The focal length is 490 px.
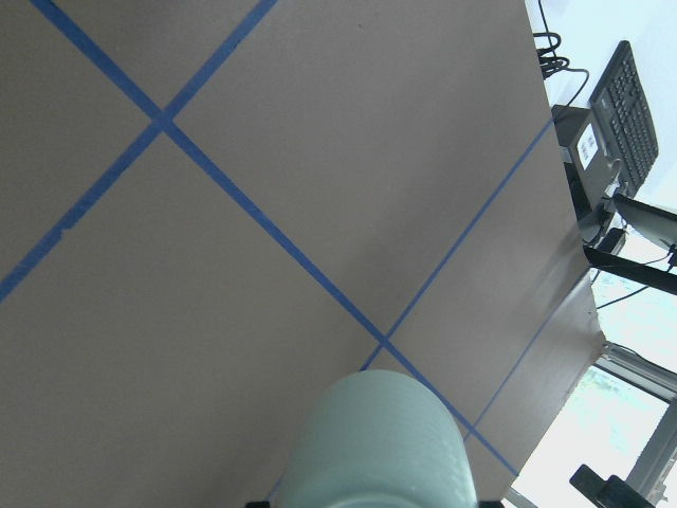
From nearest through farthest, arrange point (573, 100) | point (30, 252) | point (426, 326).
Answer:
point (30, 252)
point (426, 326)
point (573, 100)

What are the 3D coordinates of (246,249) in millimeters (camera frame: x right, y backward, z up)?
(-83, -444, 6)

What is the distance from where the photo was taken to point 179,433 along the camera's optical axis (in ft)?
1.533

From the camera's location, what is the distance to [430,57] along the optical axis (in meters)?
0.505

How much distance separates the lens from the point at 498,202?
0.685 meters

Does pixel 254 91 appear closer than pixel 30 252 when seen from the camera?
No

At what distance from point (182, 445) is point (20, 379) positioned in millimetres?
171

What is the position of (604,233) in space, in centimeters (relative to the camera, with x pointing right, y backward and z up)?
(61.1, -112.7, 5.2)

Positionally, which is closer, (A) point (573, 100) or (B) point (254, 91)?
(B) point (254, 91)

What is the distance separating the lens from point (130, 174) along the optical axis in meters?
0.356

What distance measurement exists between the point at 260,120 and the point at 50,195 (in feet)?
0.548

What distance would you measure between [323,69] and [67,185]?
0.745ft

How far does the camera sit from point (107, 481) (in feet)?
1.425

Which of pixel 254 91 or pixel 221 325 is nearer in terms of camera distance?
pixel 254 91

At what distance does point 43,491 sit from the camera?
39.9 cm

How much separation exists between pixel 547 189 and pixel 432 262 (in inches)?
10.42

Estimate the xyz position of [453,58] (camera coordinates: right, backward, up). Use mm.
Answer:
(123, -527, 212)

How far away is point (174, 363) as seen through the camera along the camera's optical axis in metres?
0.436

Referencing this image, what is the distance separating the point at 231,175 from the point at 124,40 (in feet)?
0.408

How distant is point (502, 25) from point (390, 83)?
181 mm

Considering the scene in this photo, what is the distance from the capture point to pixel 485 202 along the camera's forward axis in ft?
2.172

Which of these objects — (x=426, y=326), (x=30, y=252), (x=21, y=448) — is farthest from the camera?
(x=426, y=326)

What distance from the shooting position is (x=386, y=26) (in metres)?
0.455
